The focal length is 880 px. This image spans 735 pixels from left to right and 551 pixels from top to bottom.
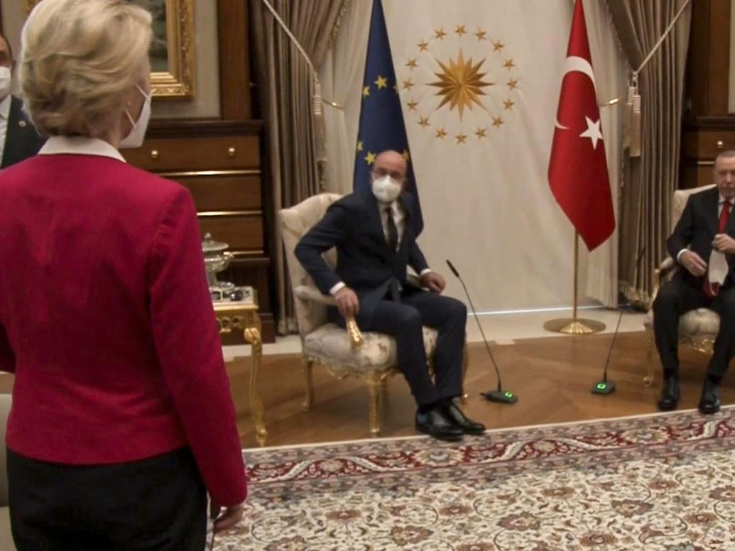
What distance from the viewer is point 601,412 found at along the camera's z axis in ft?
12.5

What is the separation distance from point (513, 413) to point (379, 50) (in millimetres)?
2248

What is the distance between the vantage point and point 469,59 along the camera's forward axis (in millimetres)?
5563

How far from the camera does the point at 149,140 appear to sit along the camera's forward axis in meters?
4.93

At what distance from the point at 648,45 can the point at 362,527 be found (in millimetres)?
3986

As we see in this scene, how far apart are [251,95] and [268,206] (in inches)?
26.6

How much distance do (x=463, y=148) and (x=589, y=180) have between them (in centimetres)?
87

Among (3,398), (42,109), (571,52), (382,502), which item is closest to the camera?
(42,109)

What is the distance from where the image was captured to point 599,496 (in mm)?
2918

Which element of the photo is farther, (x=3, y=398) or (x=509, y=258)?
(x=509, y=258)

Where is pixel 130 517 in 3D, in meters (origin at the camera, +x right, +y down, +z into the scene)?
(-0.31, 0.32, 1.17)

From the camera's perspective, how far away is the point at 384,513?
2836mm

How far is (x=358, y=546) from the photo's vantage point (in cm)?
262

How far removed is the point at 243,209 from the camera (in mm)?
5066

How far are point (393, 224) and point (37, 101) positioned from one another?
8.95 feet

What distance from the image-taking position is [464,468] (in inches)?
125

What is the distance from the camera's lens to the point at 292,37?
5076mm

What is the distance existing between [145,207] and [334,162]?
170 inches

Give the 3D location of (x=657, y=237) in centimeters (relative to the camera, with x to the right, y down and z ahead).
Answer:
(187, -24, 568)

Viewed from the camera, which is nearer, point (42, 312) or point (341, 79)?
point (42, 312)

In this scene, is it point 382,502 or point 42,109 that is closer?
point 42,109

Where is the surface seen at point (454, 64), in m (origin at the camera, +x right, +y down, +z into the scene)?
(0.55, -1.32, 5.55)

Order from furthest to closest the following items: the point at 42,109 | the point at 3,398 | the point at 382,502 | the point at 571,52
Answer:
1. the point at 571,52
2. the point at 382,502
3. the point at 3,398
4. the point at 42,109
